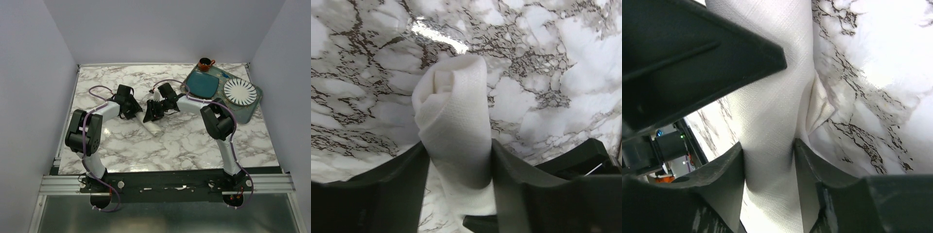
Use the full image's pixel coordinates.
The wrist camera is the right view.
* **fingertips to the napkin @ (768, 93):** 2 in
